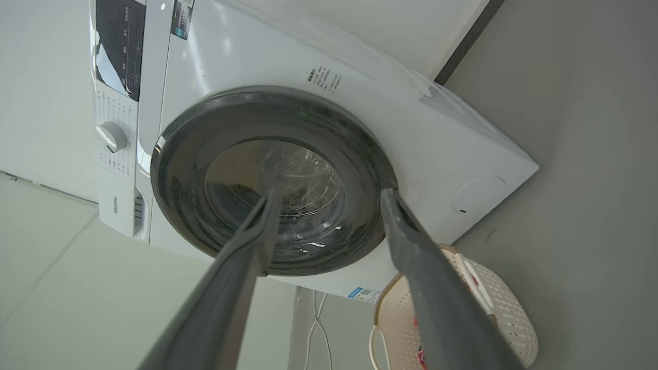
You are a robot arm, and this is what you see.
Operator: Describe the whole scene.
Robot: A white front-loading washing machine with a round dark door appears tilted in the view, standing on a grey floor against pale walls. A cream basket with a few items inside sits in front of it. Two dark gripper fingers reach in from the bottom of the picture.
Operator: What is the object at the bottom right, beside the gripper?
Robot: It is a cream laundry basket with small holes in its sides.
Operator: How far off is the surface at (233, 91) from whoever took this picture? Use a full sentence.
Robot: The camera depth at the surface at (233, 91) is 374 mm.
Operator: depth of the surface at (363, 281)
Use a full sentence.
Robot: From the look of it, the surface at (363, 281) is 758 mm from the camera.
Operator: In three-dimensional space, how far apart are the surface at (363, 281) and the door located at (175, 175)? Use a full sentence.
Robot: A straight line from the surface at (363, 281) to the door located at (175, 175) would be 570 mm long.
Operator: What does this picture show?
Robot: It shows a gripper in front of a white front-loading washing machine, with a cream basket nearby.
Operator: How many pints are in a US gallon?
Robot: Eight pints.
Operator: camera to the door located at (175, 175) distance pls
Use a full sentence.
Robot: The distance between the lens and the door located at (175, 175) is 468 mm.
